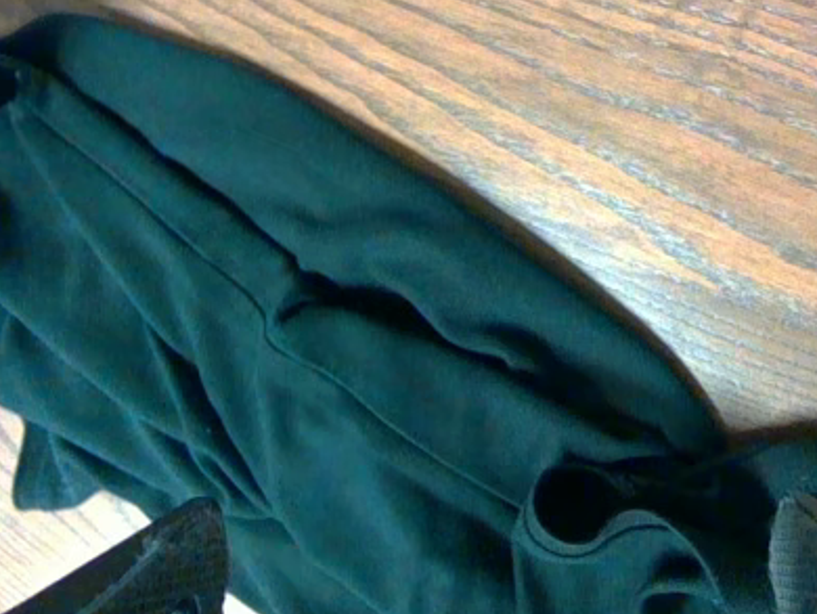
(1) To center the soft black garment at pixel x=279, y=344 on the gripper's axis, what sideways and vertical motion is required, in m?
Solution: Left by 0.093 meters, then down by 0.066 meters
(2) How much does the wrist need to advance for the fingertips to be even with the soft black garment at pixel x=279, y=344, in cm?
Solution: 18.4 centimeters
